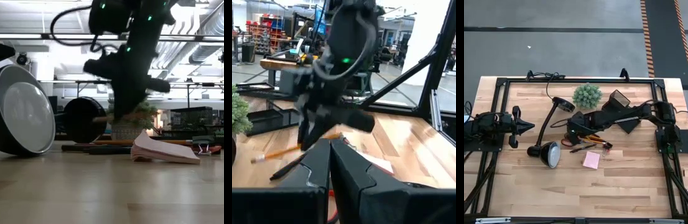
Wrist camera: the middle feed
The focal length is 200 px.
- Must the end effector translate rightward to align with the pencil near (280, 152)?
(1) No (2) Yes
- 1
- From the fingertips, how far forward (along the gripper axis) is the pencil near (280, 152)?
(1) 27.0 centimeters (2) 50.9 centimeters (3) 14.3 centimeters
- 1
